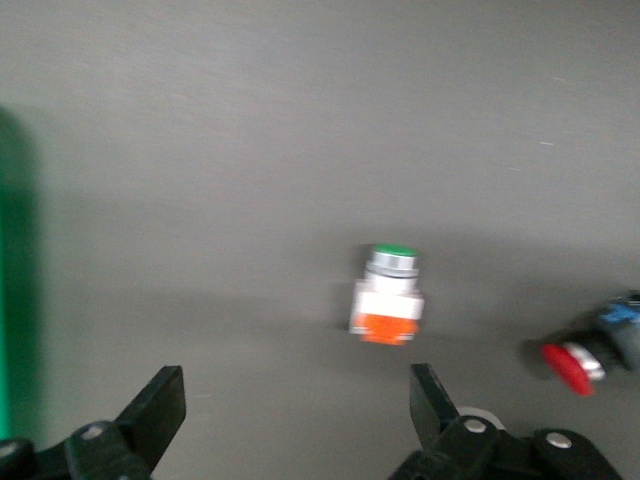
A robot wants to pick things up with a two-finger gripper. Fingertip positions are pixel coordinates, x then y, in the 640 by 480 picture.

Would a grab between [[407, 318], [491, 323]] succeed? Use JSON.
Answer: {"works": false, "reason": "finger_hits_object"}

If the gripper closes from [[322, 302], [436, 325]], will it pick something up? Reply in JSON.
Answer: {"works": true}

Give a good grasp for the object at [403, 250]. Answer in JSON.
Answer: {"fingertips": [[342, 284], [427, 292]]}

